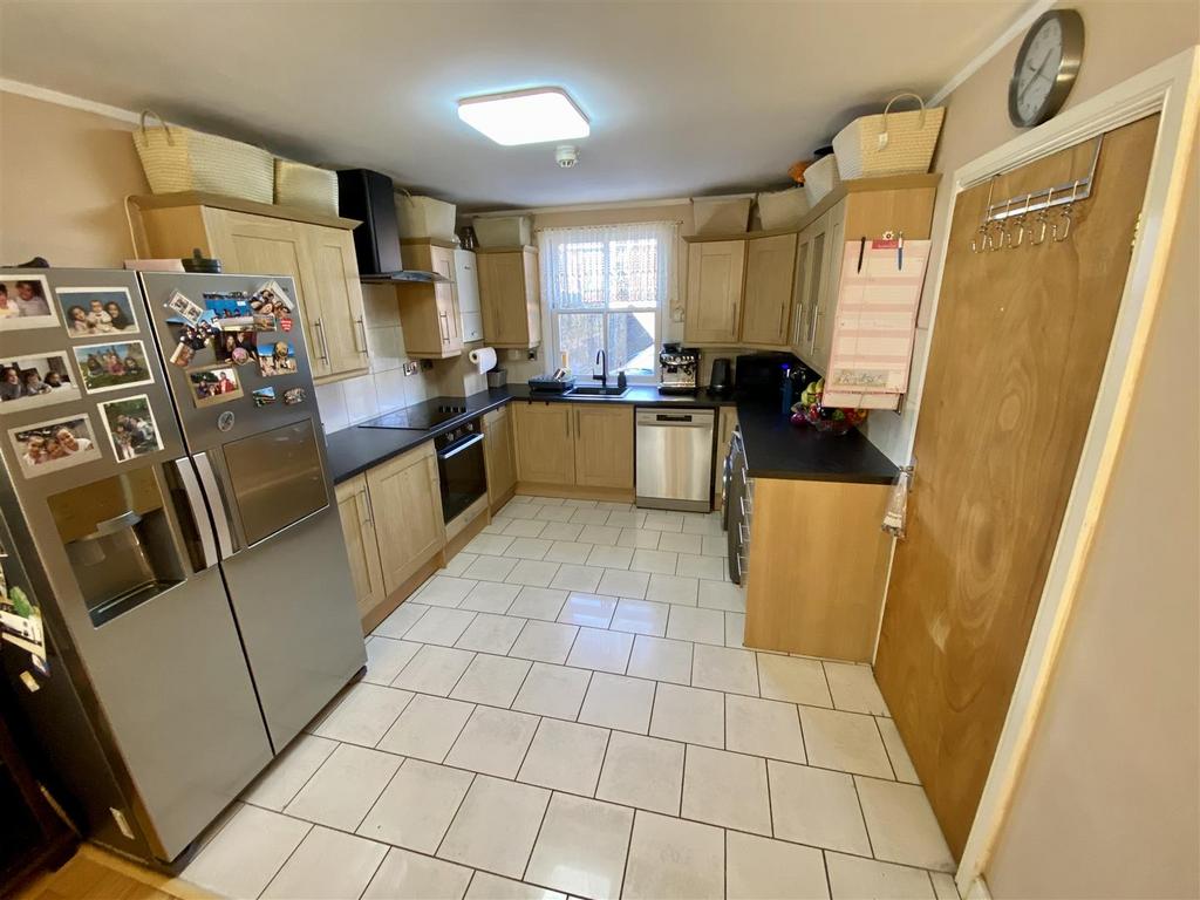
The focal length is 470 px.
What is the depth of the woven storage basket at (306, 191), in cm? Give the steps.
Endpoints: (274, 187), (338, 187)
Physical size ≈ 29.2 cm
Apparent size = 338 − 274 = 64 px
Depth = focal length × physical size ÷ apparent size = 470 × 29.2 ÷ 64 = 214.4 cm
